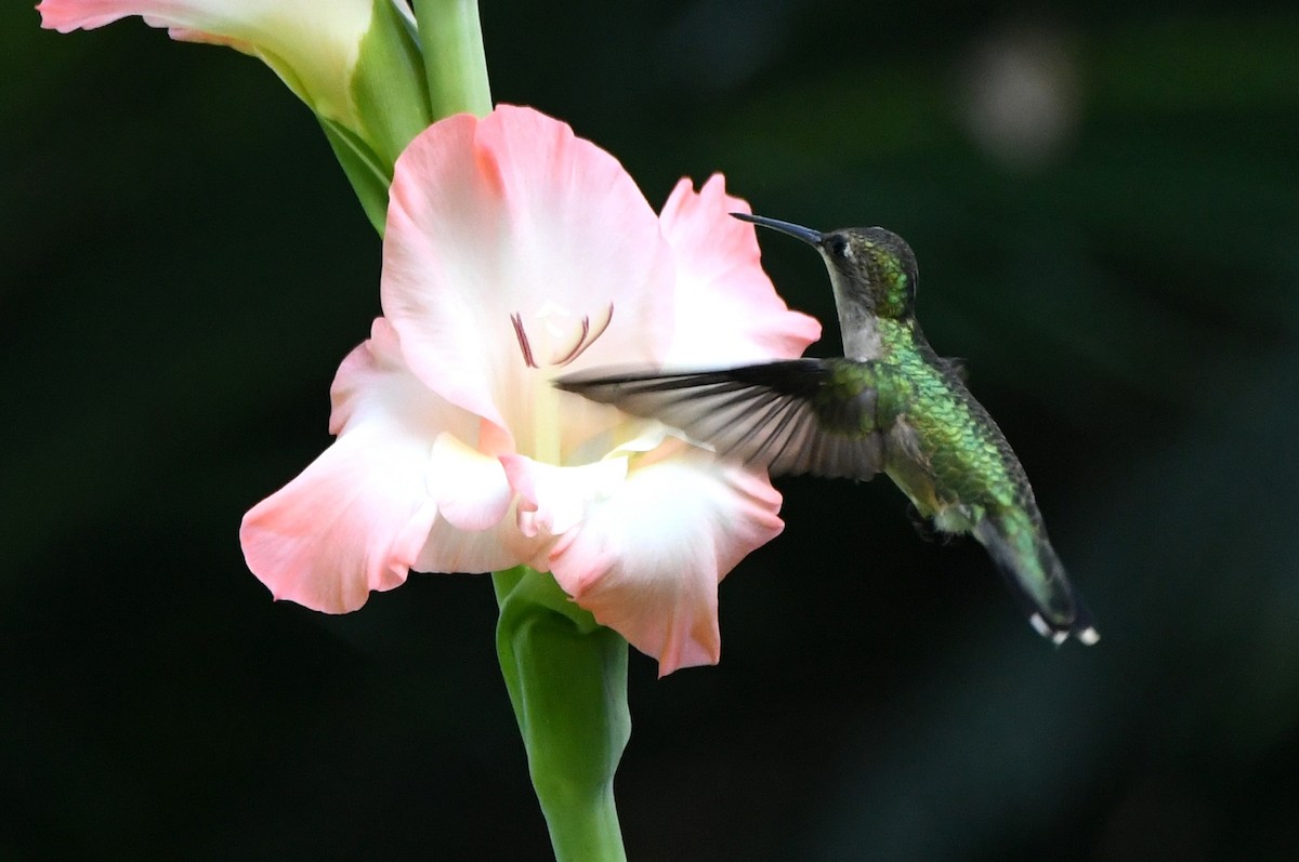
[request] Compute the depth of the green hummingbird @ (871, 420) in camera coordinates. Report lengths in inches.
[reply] 14.2 inches
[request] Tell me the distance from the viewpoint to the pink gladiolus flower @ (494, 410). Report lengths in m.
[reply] 0.316 metres
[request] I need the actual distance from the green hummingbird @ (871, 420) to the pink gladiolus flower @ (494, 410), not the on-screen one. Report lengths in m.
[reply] 0.074 metres
